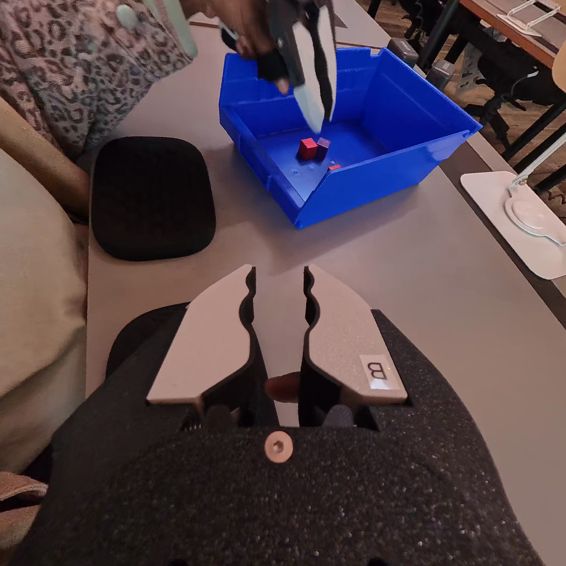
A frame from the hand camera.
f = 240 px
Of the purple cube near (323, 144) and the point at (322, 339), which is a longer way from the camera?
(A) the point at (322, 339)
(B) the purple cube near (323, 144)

B

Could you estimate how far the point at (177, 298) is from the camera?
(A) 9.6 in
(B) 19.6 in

A

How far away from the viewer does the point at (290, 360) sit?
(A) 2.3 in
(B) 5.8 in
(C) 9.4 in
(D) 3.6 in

C

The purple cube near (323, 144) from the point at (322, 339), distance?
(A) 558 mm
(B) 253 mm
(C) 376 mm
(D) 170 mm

C

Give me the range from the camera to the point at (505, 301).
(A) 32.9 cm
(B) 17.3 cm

A

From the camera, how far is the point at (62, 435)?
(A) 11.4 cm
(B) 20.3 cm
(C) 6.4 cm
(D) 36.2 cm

B

